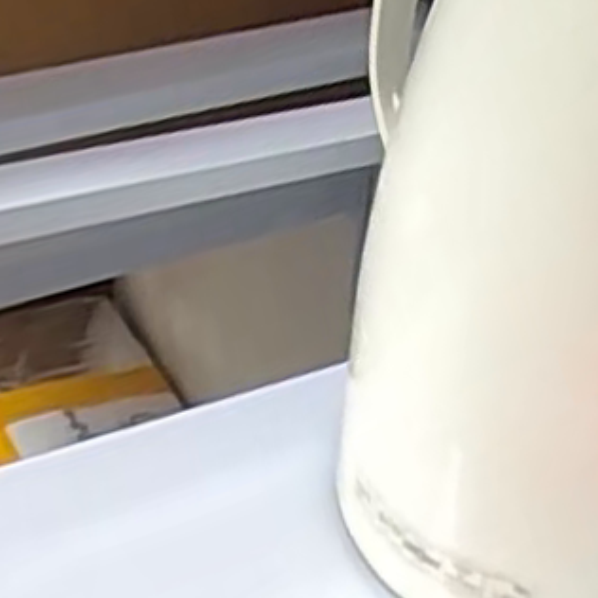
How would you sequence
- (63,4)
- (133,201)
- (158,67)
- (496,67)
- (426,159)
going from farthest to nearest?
(63,4) > (158,67) > (133,201) > (426,159) > (496,67)

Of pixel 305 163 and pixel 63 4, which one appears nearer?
pixel 305 163

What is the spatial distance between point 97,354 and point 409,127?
86.2cm

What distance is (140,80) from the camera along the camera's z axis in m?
0.51

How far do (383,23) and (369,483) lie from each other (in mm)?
158

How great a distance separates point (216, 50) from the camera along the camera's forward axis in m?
0.53

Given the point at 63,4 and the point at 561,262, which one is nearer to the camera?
the point at 561,262

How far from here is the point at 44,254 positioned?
558 mm

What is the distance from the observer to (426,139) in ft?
1.26

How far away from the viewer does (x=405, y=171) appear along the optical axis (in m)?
0.40

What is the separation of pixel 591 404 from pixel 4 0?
0.43 metres

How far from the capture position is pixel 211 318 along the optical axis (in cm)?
119.5

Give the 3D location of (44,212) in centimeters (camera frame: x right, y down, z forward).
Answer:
(-8.8, -3.0, 44.5)

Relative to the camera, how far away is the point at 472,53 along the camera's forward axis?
35.5 cm

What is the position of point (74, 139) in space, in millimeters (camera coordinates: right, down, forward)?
(-87, -62, 493)

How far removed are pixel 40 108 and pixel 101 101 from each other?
0.077 ft

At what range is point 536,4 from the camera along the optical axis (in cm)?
32.9

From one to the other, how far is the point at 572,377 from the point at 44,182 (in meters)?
0.20

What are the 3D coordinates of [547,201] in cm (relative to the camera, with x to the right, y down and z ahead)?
(7.3, -2.8, 36.4)

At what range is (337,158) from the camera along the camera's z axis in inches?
19.28

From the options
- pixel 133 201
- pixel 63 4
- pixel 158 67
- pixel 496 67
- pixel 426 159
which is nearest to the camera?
pixel 496 67

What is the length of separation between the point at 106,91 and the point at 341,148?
9.6 cm

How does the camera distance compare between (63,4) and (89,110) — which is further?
(63,4)
